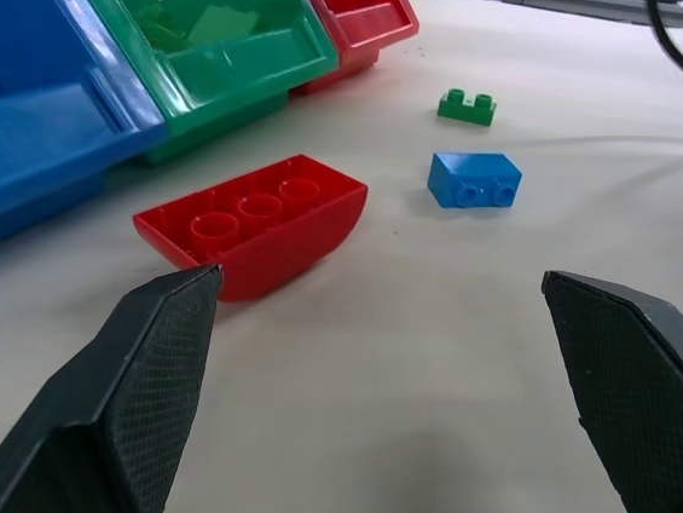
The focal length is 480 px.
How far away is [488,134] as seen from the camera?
0.268 meters

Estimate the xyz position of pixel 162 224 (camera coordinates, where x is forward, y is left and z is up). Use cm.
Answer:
(13.6, 5.1, 0.9)

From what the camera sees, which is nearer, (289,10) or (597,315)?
(597,315)

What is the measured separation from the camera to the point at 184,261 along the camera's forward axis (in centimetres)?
12.6

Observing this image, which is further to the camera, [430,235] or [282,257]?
[430,235]

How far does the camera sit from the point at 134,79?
0.542ft

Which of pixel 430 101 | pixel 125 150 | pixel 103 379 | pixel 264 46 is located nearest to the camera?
pixel 103 379

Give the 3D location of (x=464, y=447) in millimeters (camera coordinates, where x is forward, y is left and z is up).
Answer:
(107, -28, -43)

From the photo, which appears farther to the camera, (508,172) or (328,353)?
(508,172)

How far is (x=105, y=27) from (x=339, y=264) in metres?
0.115

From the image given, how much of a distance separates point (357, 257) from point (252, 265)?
0.047 metres

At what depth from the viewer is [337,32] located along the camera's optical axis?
0.262 m

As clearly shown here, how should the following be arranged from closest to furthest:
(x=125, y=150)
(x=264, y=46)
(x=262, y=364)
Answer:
(x=262, y=364), (x=125, y=150), (x=264, y=46)

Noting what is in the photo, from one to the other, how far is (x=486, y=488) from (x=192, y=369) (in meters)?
0.065

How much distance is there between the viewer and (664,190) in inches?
8.84

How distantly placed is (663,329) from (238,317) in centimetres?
10.5

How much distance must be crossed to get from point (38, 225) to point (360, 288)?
4.55 inches

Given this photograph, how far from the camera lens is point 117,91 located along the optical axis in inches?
6.28

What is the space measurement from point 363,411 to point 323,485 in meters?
0.021

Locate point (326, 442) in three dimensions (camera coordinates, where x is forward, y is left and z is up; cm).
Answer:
(10.8, 0.3, -4.2)

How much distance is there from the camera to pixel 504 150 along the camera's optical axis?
251 millimetres

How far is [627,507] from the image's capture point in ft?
0.235

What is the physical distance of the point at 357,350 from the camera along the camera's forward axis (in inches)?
5.19
